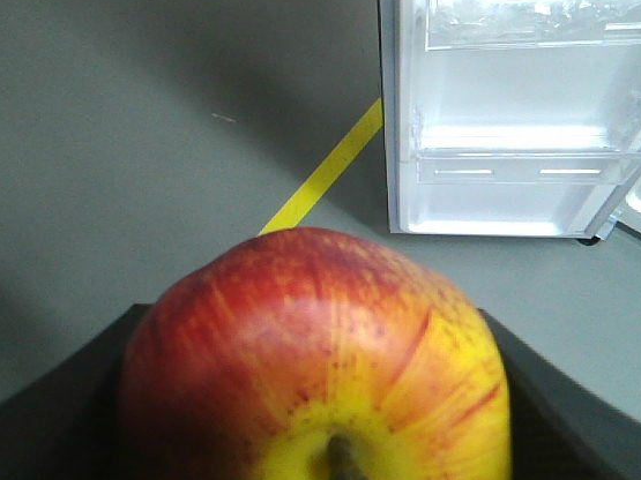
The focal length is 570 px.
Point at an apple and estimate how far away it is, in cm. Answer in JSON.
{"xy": [314, 367], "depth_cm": 8.6}
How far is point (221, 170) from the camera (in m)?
1.37
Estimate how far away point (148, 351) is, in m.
0.09
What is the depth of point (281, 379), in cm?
8.5
